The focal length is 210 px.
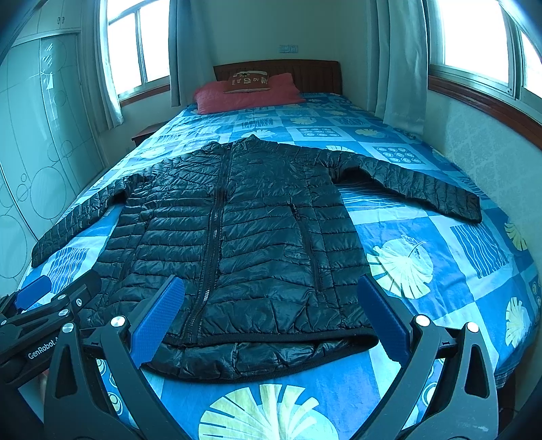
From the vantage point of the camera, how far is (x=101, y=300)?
0.240 meters

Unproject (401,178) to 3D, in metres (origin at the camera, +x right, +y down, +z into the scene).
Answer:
(0.317, -0.102, 0.428)

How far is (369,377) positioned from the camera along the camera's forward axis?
16.3cm

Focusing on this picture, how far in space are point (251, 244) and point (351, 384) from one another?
0.245 m

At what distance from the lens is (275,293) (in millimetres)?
246

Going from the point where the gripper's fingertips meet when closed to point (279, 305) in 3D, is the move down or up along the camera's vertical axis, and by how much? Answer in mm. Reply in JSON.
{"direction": "down", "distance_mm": 64}

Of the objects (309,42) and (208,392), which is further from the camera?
(309,42)

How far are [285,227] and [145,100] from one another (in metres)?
2.194

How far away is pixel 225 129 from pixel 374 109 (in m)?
0.802

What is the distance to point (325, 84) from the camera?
1532 mm

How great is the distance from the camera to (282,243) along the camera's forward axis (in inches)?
12.59

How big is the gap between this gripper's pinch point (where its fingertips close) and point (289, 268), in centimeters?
15.5

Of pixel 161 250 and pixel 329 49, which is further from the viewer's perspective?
pixel 329 49

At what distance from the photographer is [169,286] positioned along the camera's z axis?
91mm

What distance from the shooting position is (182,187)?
0.483 metres

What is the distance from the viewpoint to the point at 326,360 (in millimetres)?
186

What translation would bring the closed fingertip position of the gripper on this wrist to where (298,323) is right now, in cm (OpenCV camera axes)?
(3.0, 7.9, 8.3)

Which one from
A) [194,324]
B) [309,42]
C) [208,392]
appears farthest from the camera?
[309,42]

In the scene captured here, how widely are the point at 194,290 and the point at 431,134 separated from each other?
940 mm

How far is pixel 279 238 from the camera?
12.93 inches

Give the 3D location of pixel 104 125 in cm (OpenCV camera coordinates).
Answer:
(-189.3, -107.9, 161.6)

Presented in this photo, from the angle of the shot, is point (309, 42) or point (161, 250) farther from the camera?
point (309, 42)

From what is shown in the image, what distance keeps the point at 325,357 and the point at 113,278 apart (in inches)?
13.96

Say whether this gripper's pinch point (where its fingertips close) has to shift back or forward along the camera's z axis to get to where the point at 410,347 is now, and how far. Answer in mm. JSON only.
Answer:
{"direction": "back", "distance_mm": 76}

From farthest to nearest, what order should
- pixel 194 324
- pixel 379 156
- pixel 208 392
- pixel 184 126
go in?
1. pixel 184 126
2. pixel 379 156
3. pixel 194 324
4. pixel 208 392

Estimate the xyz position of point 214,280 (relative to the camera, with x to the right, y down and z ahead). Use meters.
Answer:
(-0.080, 0.086, 0.280)

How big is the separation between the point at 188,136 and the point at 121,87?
1818 millimetres
